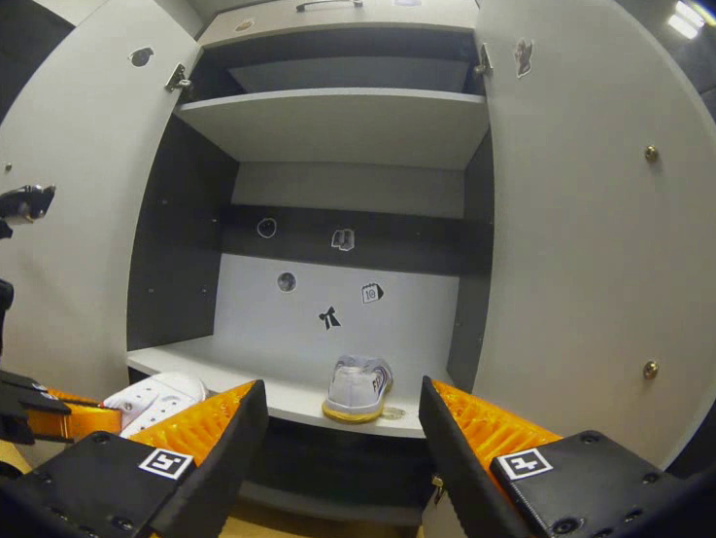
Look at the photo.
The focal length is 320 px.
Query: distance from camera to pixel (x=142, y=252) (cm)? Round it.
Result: 38 centimetres
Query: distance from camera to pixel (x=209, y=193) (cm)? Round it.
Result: 53 centimetres
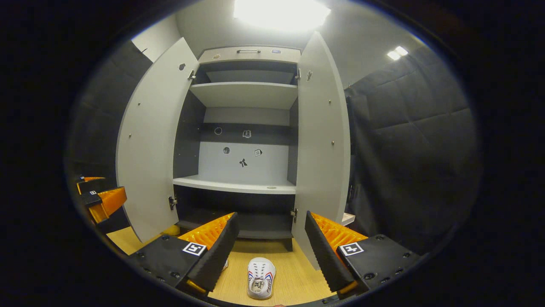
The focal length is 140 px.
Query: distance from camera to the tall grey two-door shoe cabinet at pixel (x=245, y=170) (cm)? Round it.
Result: 69 centimetres
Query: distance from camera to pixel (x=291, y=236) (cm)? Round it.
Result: 41 centimetres
